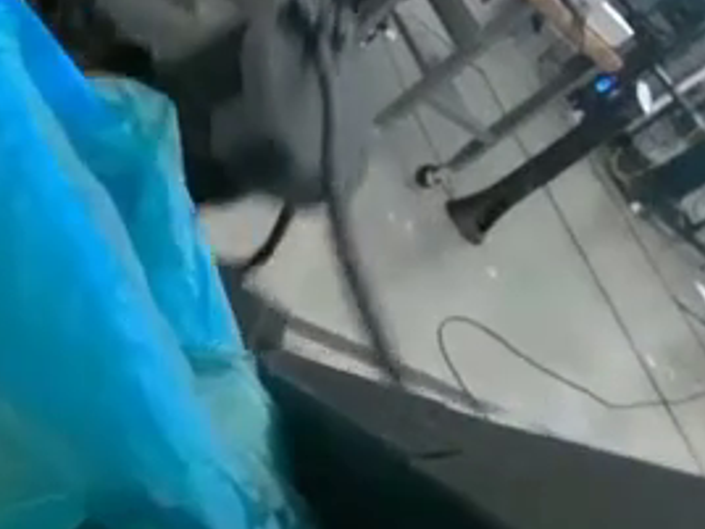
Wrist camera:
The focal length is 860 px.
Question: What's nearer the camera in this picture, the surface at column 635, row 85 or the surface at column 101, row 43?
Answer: surface at column 101, row 43

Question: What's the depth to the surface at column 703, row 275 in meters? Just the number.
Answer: 6.05

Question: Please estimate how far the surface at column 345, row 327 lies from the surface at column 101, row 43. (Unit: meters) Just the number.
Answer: 2.58

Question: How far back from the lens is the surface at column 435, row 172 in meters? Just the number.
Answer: 4.20

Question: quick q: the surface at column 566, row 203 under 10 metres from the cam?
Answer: yep

